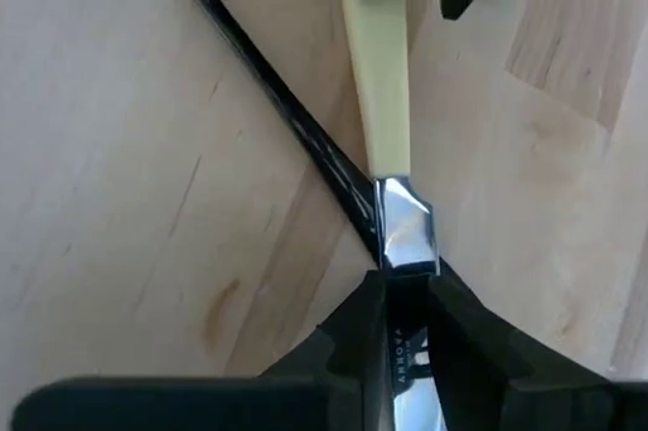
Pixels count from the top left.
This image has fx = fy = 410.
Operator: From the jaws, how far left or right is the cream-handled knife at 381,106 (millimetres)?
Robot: 8 millimetres left
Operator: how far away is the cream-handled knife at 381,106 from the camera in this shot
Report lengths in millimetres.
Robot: 91 millimetres
